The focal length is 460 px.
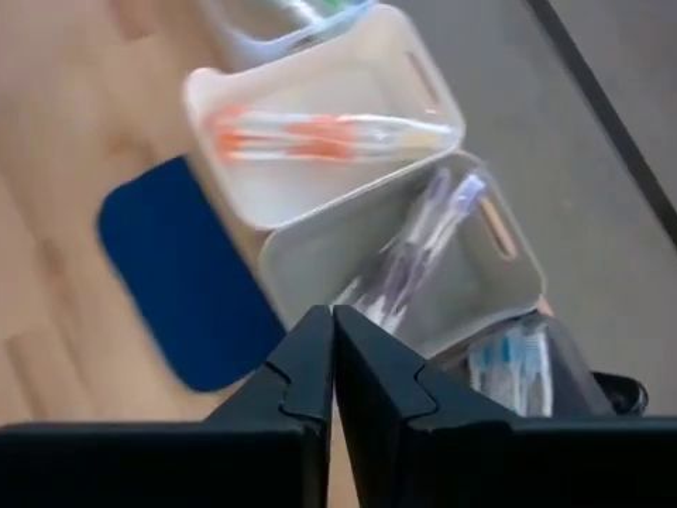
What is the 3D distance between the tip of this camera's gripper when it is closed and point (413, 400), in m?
0.046

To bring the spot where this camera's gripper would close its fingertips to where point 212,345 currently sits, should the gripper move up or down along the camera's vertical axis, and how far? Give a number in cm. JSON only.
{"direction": "down", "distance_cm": 5.8}

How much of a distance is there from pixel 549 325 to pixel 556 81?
1340mm

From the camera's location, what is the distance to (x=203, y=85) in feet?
1.130

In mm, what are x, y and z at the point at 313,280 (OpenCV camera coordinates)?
(-23, 23, 405)

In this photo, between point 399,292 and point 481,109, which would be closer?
point 399,292

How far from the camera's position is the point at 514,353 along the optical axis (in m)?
0.377

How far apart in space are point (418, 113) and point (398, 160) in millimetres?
56

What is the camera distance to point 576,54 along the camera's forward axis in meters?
1.486

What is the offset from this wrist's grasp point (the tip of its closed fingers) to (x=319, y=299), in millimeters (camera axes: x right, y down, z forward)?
(-18, 22, 293)

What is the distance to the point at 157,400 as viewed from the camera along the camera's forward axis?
1.194 feet

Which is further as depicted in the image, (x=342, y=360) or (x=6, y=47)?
(x=6, y=47)

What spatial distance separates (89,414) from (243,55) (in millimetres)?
318

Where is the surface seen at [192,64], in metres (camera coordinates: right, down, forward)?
(-0.138, -0.179, 0.418)

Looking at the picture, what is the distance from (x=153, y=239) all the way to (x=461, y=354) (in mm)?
288

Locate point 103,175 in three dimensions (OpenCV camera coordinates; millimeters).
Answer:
(-206, -69, 383)

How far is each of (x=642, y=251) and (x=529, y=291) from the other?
1.271 m

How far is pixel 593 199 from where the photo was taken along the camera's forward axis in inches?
55.31

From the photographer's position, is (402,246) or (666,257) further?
(666,257)

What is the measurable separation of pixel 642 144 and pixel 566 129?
0.278 metres

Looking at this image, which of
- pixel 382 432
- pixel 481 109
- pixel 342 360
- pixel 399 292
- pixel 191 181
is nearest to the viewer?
pixel 382 432

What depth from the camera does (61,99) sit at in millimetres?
386

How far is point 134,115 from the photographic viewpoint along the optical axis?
0.398m

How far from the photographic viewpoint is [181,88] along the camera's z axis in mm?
412

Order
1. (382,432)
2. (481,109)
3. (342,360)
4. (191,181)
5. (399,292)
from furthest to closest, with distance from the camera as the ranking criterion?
1. (481,109)
2. (191,181)
3. (399,292)
4. (342,360)
5. (382,432)

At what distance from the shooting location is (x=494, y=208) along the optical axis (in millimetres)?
373

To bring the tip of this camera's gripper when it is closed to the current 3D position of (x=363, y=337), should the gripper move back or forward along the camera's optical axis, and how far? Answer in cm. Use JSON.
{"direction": "back", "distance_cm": 2.3}
